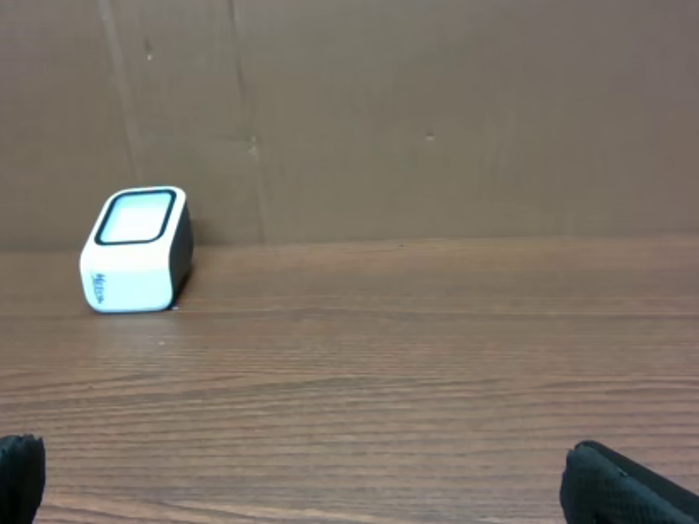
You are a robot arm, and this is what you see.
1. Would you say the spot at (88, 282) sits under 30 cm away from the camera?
No
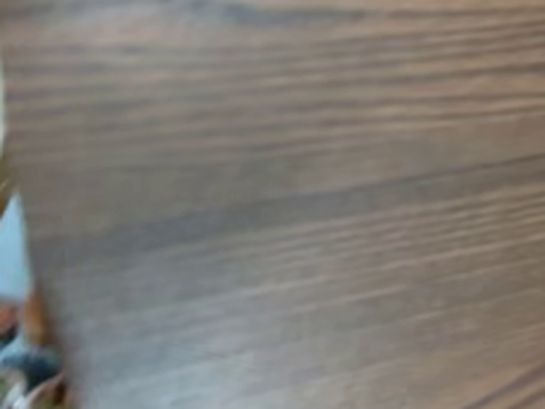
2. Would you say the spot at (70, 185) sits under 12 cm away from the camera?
No
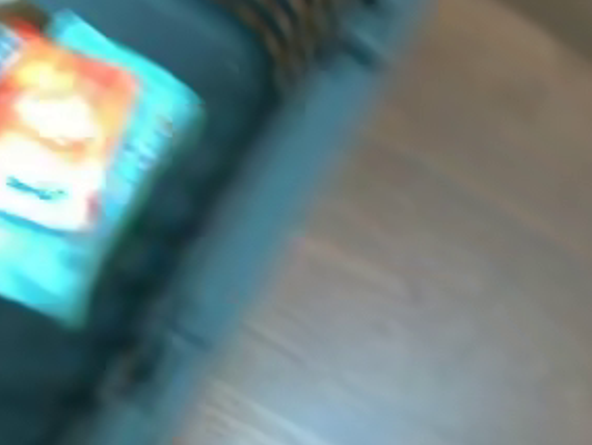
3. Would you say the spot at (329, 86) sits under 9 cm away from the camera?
No
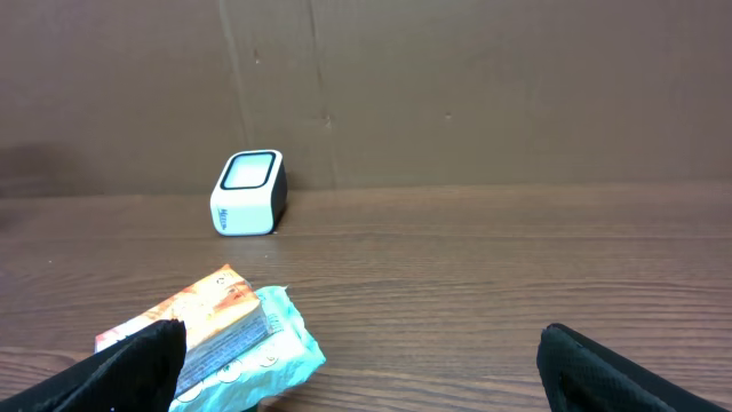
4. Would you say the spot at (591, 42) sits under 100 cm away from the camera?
Yes
